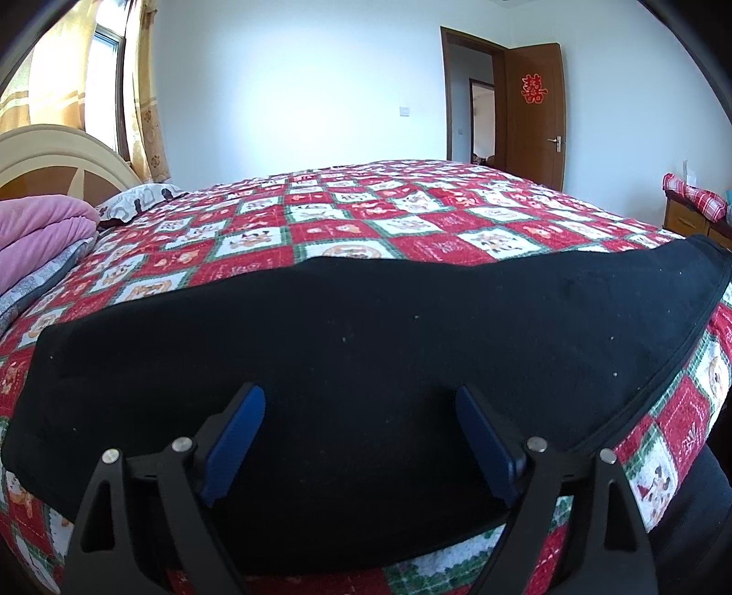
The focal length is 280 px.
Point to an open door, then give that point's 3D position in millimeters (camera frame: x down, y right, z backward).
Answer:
(535, 114), at (-1894, 1698, -1767)

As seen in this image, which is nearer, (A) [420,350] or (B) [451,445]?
(B) [451,445]

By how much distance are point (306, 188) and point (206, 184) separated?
1836mm

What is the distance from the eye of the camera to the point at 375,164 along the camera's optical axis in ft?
4.42

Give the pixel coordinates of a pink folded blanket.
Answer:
(37, 229)

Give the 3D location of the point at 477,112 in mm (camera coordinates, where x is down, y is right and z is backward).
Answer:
(-3240, 1938, -3375)

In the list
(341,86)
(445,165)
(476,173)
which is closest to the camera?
(476,173)

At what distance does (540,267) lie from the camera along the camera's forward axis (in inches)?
7.27

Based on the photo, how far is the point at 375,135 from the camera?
6.719 ft

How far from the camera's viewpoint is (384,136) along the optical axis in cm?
207.0

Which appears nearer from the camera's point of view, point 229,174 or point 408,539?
point 408,539

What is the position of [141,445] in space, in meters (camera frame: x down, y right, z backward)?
(0.056, -0.092, -0.082)

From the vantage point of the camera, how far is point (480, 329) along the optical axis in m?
0.14

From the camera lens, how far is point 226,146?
1.76 metres

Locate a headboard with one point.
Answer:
[55,156]

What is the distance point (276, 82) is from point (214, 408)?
96.16 inches

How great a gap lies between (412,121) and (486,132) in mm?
2386

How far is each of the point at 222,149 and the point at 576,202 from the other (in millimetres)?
2288

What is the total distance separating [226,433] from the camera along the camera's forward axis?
0.239 feet

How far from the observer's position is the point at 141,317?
125 millimetres
